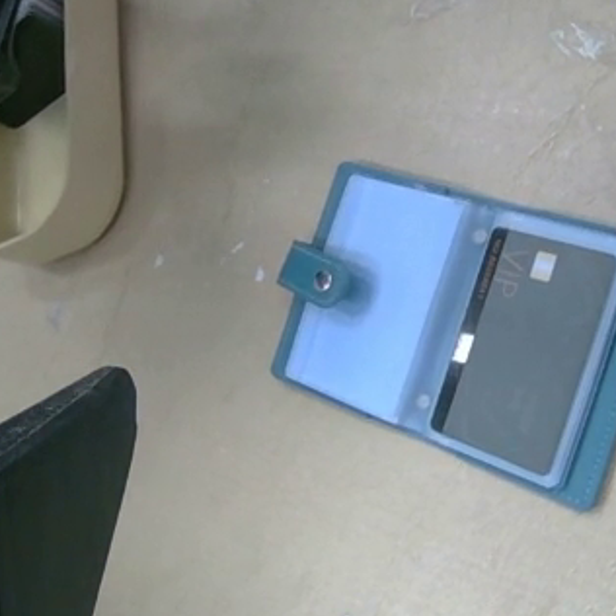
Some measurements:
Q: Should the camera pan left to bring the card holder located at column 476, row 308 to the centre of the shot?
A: no
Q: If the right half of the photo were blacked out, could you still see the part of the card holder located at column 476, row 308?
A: no
